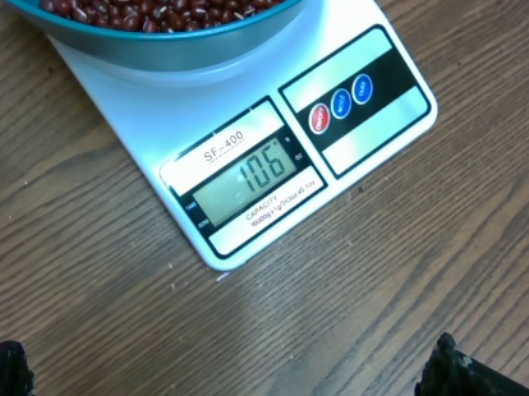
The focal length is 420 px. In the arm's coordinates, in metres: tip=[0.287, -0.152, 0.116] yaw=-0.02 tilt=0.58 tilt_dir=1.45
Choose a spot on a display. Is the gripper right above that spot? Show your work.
Display: pixel (256, 173)
Spot straight below the gripper: (215, 311)
Error right in the image ≈ 0.019 m
Error up in the image ≈ 0.070 m
Image right, in the arm's axes = (cos(yaw), sin(yaw)) = (cos(-0.02), sin(-0.02)) = (1.000, -0.020)
Image up, in the arm's axes = (-sin(yaw), cos(yaw)) = (0.020, 1.000)
Move = error right × image right + error up × image up = 0.019 × (1.000, -0.020) + 0.070 × (0.020, 1.000) = (0.020, 0.070) m
New position = tip + move = (0.287, -0.152) + (0.020, 0.070) = (0.307, -0.082) m
Length of the move = √(0.020² + 0.070²) = 0.073 m
Lined up (within 0.02 m)? 0.073 ≥ 0.02, so no
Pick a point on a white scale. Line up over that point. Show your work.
White scale: pixel (256, 133)
Spot straight below the gripper: (215, 311)
Error right in the image ≈ 0.017 m
Error up in the image ≈ 0.090 m
Image right, in the arm's axes = (cos(yaw), sin(yaw)) = (cos(-0.02), sin(-0.02)) = (1.000, -0.020)
Image up, in the arm's axes = (-sin(yaw), cos(yaw)) = (0.020, 1.000)
Move = error right × image right + error up × image up = 0.017 × (1.000, -0.020) + 0.090 × (0.020, 1.000) = (0.019, 0.090) m
New position = tip + move = (0.287, -0.152) + (0.019, 0.090) = (0.306, -0.062) m
Length of the move = √(0.019² + 0.090²) = 0.092 m
Lined up to begin with (within 0.02 m)? 0.092 ≥ 0.02, so no
